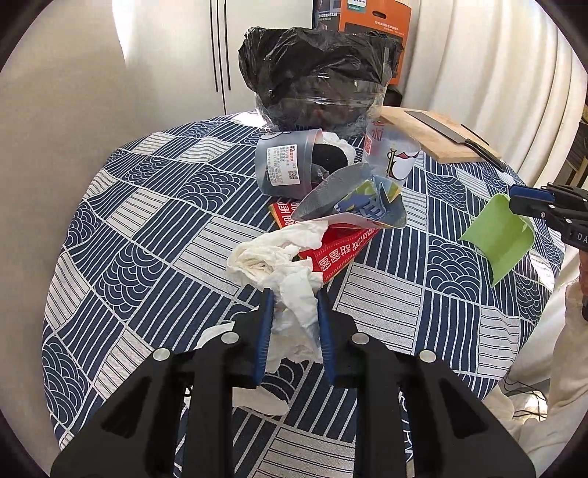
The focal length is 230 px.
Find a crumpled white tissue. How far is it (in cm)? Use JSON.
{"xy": [282, 265], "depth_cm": 12.7}
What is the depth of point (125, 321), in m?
0.150
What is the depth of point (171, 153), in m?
0.326
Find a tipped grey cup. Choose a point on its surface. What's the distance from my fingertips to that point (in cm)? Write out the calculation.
Where the fingertips would meet: at (292, 297), depth ≈ 13.1 cm
Tipped grey cup: at (290, 161), depth ≈ 19.8 cm
Forward = object depth - fingertip depth = 19.8 - 13.1 = 6.7 cm
Right of the fingertips ≈ -0.2 cm
Down from the fingertips ≈ -10.5 cm
Straight-line distance = sqrt(forward^2 + right^2 + down^2) = sqrt(6.7^2 + (-0.2)^2 + (-10.5)^2) = 12.5 cm
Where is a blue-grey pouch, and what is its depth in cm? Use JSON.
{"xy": [352, 202], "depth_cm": 14.5}
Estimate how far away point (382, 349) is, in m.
0.070
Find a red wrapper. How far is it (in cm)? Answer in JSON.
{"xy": [330, 253], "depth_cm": 18.3}
